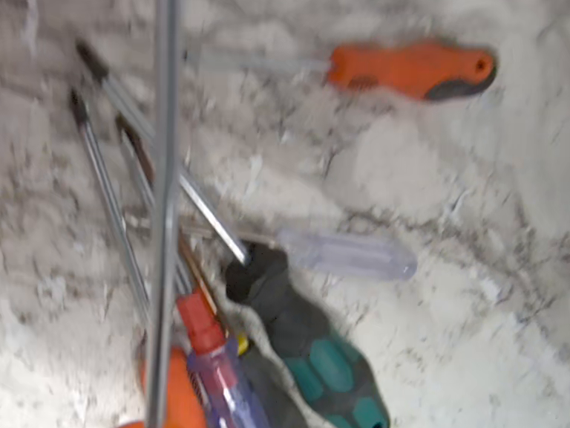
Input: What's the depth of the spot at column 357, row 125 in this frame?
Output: Roughly 0.263 m
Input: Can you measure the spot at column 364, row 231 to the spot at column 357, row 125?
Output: Roughly 0.048 m
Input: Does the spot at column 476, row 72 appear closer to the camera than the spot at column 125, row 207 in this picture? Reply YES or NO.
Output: NO
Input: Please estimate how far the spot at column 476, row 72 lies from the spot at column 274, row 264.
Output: Roughly 0.139 m
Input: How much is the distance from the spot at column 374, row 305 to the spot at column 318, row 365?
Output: Roughly 0.071 m
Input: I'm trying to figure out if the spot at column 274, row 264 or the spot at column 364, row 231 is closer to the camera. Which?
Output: The spot at column 274, row 264
